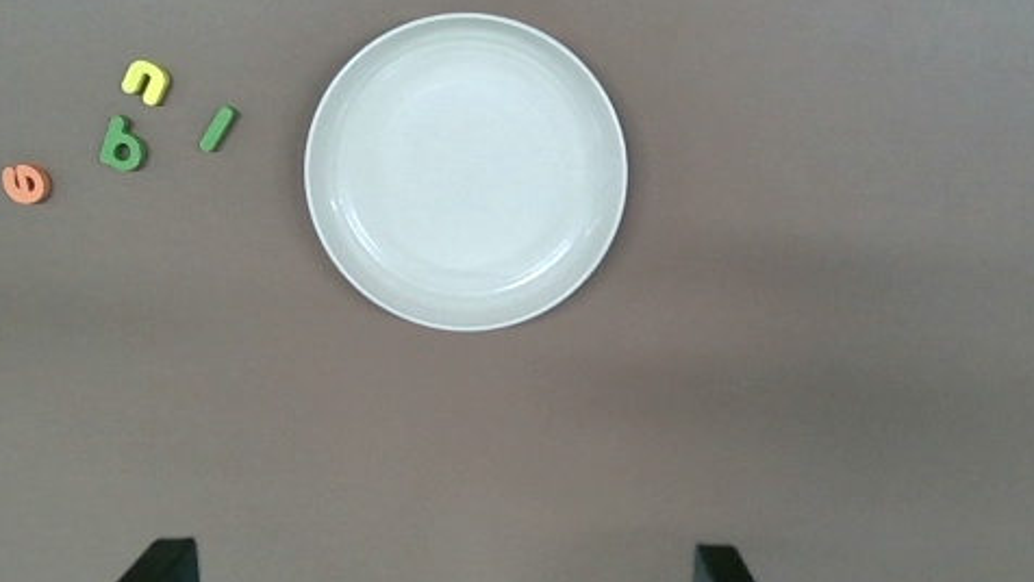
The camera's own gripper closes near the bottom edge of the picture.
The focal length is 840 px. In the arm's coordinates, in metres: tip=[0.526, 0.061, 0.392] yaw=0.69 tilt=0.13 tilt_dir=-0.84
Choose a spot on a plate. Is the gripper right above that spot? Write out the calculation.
Plate: pixel (468, 172)
Where the gripper would land: (483, 203)
Error right in the image ≈ -0.010 m
Error up in the image ≈ 0.020 m
Image right, in the arm's axes = (cos(yaw), sin(yaw)) = (cos(0.69), sin(0.69)) = (0.771, 0.637)
Image up, in the arm's axes = (-sin(yaw), cos(yaw)) = (-0.637, 0.771)
Move = error right * image right + error up * image up = -0.010 * (0.771, 0.637) + 0.020 * (-0.637, 0.771) = (-0.020, 0.009) m
Target = tip + move = (0.526, 0.061) + (-0.020, 0.009) = (0.506, 0.070) m
Length of the move = sqrt((-0.020)^2 + 0.009^2) = 0.022 m
Lined up (within 0.02 m)? 0.022 >= 0.02, so no
